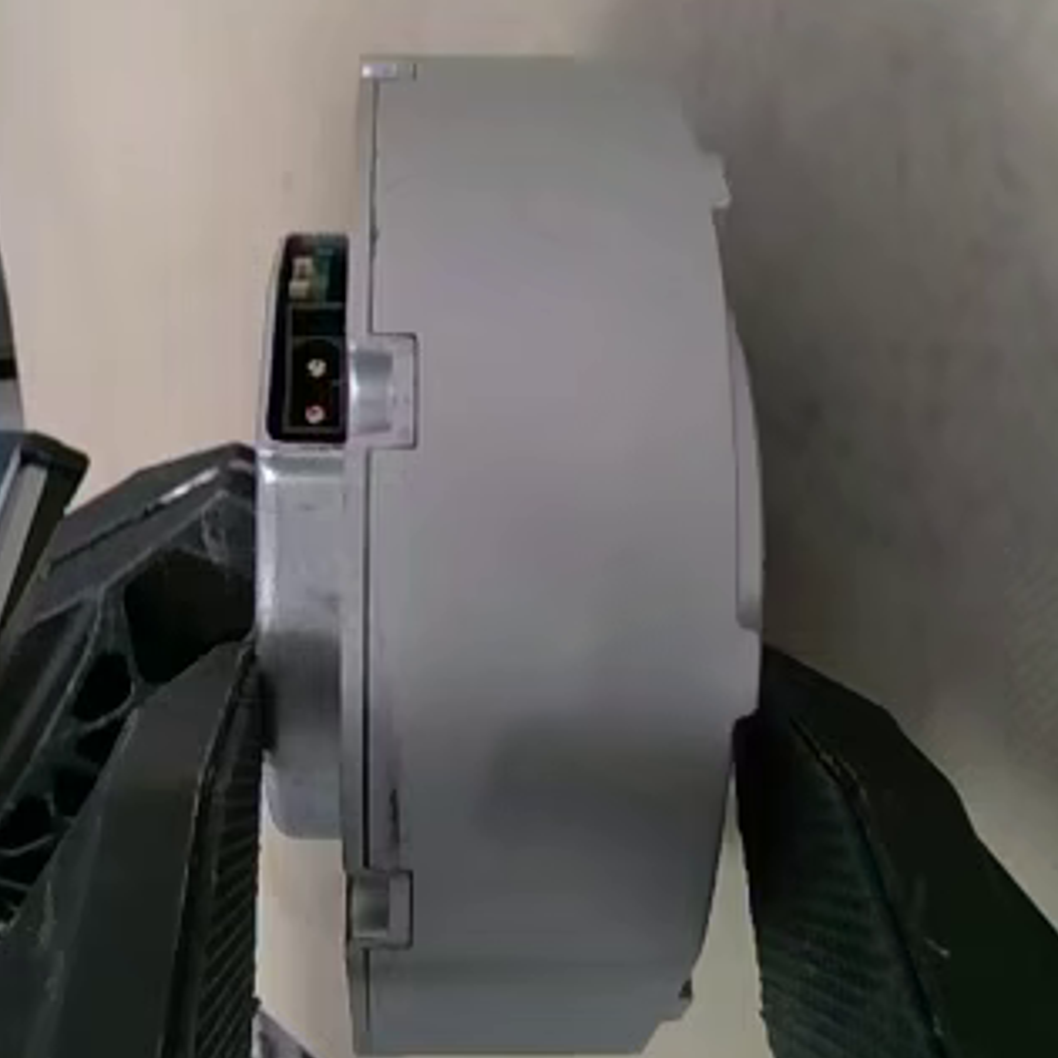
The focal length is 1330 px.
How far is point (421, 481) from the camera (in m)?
0.082
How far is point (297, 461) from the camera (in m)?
0.092
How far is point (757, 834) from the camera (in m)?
0.086
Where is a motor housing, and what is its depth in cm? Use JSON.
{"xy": [545, 549], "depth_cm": 8.1}
